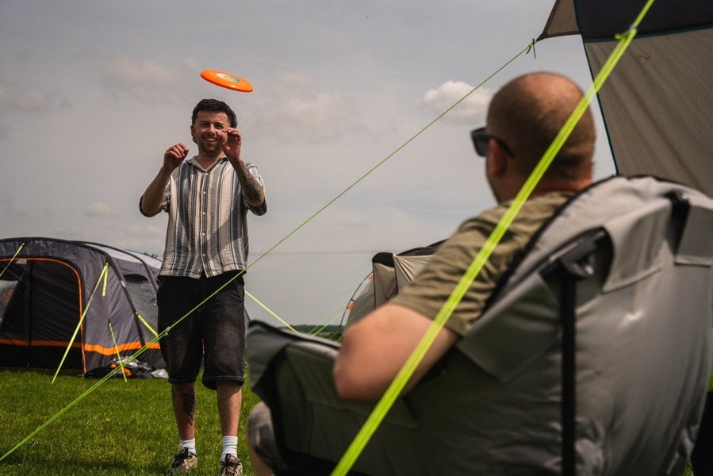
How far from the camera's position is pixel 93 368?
32.1 feet

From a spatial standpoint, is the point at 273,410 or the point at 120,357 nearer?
the point at 273,410

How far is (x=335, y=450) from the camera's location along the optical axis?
1734 millimetres

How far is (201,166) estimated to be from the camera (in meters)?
4.37

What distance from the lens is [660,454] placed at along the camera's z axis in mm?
1650

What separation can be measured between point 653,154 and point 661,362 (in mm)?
3388

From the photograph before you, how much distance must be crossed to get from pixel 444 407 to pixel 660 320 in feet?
1.49

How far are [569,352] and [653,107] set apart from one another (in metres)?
3.61

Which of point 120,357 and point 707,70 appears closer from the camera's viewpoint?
point 707,70

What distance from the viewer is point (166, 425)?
19.2ft

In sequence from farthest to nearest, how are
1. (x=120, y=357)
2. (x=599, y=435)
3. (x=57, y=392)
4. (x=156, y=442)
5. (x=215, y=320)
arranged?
(x=120, y=357), (x=57, y=392), (x=156, y=442), (x=215, y=320), (x=599, y=435)

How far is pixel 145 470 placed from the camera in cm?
416

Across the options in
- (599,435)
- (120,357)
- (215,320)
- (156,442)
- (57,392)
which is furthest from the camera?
(120,357)

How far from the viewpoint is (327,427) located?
1.74m

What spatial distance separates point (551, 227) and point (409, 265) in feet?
18.2

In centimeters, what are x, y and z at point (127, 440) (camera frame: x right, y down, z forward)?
(-152, 134, 515)

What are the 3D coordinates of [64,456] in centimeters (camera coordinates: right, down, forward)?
(-168, 125, 446)

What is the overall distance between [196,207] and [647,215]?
314 cm

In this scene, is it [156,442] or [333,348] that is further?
[156,442]

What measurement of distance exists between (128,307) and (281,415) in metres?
9.21

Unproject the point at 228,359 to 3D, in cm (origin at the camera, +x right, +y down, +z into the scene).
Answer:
(-67, 63, 402)

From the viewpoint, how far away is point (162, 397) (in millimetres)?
7742

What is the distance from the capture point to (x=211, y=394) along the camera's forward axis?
8102 millimetres
